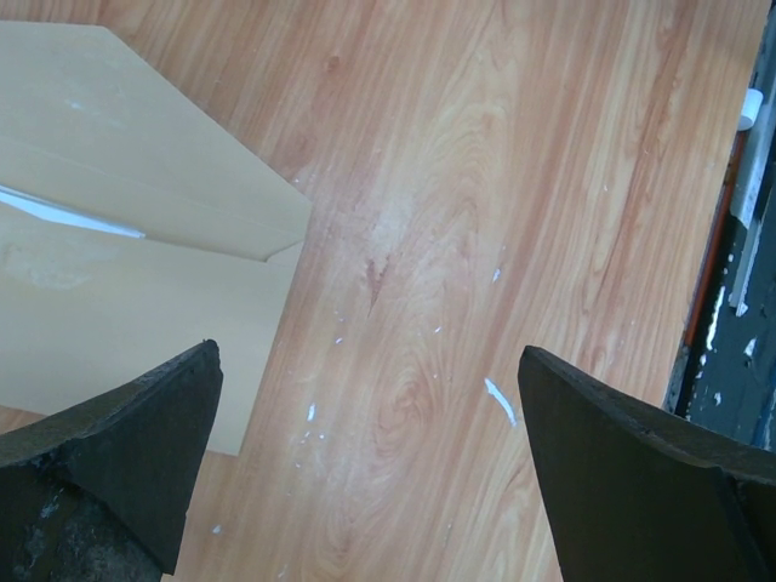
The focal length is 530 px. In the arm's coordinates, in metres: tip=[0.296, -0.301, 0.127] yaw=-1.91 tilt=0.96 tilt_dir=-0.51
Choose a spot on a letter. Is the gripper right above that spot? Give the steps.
Letter: at (33, 201)
Spot straight below the gripper: (312, 342)
Error right in the image ≈ -0.124 m
Error up in the image ≈ 0.060 m
Image right, in the arm's axes = (cos(yaw), sin(yaw)) = (cos(-1.91), sin(-1.91)) = (-0.333, -0.943)
Image up, in the arm's axes = (-sin(yaw), cos(yaw)) = (0.943, -0.333)
Move = error right * image right + error up * image up = -0.124 * (-0.333, -0.943) + 0.060 * (0.943, -0.333) = (0.098, 0.097) m
Goal = tip + move = (0.296, -0.301) + (0.098, 0.097) = (0.394, -0.204) m
Length of the move = sqrt(0.098^2 + 0.097^2) = 0.138 m
Lined up (within 0.02 m)? 0.138 >= 0.02, so no
